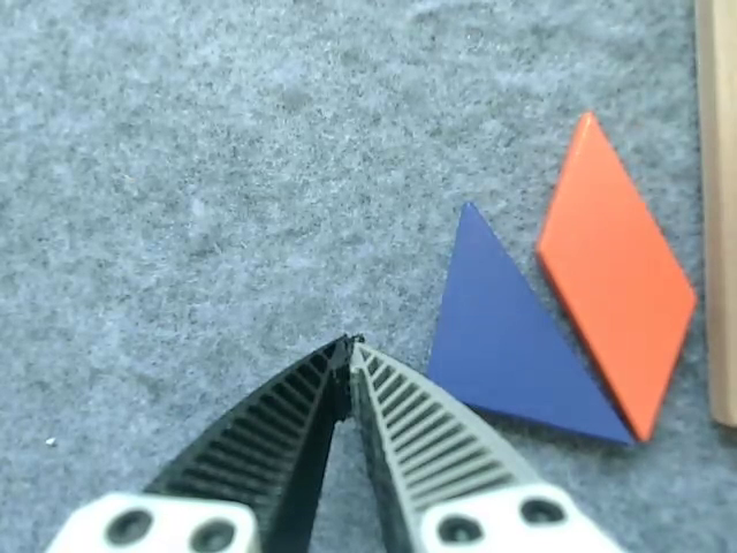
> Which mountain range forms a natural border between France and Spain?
The Pyrenees form a natural border between France and Spain.
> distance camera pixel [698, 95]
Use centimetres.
Estimated at 12.3cm.
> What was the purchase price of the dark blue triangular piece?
The price of the dark blue triangular piece cannot be determined from the photo.
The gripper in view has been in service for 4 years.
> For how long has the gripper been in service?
The gripper has been in service for 4 years.
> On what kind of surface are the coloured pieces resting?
A grey-blue, felt-like surface
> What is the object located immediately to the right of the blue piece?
A red-orange parallelogram-shaped piece
